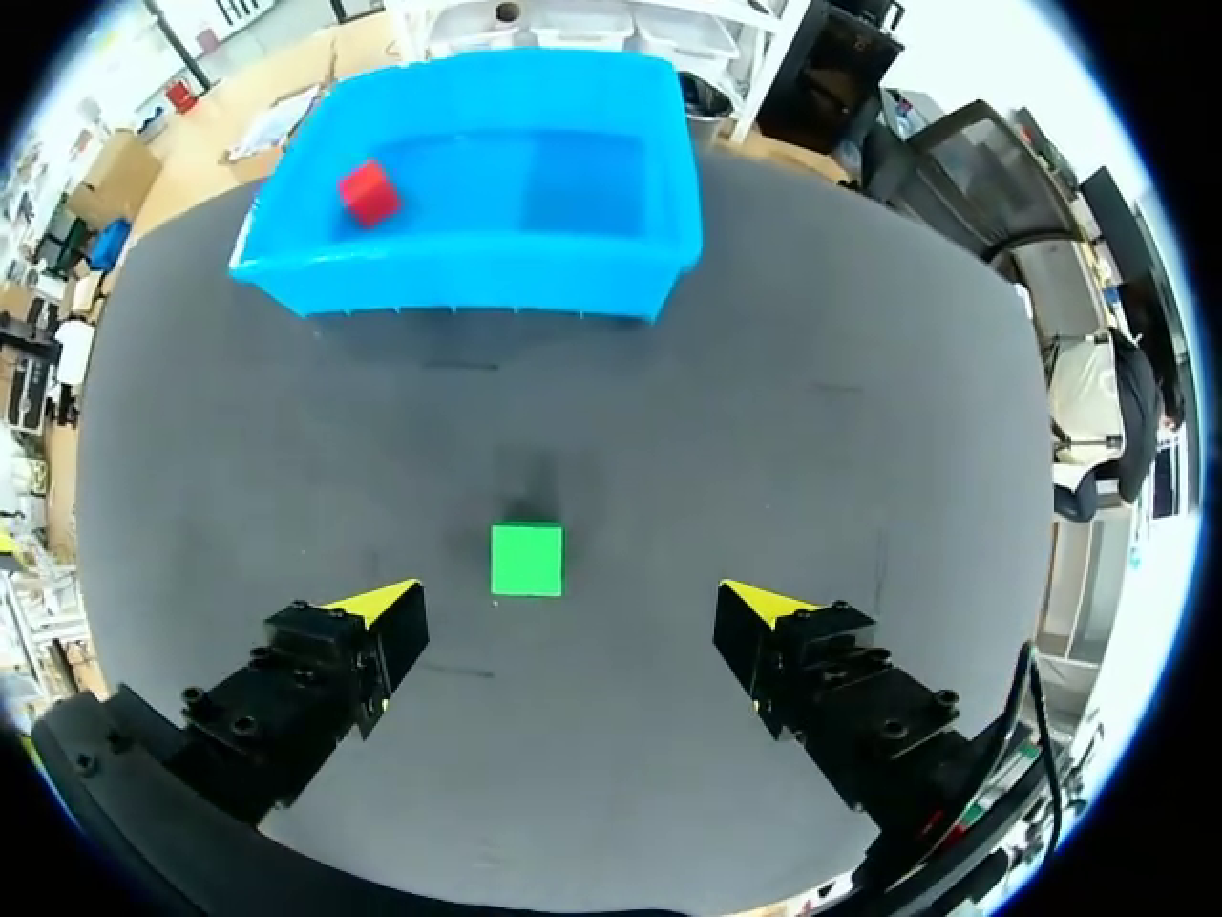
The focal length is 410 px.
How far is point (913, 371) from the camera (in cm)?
20.8
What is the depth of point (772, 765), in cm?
17.3
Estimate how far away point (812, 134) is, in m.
1.009
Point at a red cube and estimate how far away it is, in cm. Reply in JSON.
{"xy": [365, 188], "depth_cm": 17.3}
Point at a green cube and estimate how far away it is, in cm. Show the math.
Location: (529, 558)
Endpoints: (491, 560), (562, 560)
Size in pixels = 562 − 491 = 71 px
Actual size ≈ 2.9 cm
Depth = focal length × actual size / size in pixels = 410 × 2.9 / 71 = 16.7 cm
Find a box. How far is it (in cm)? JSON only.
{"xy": [480, 287], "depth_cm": 17.3}
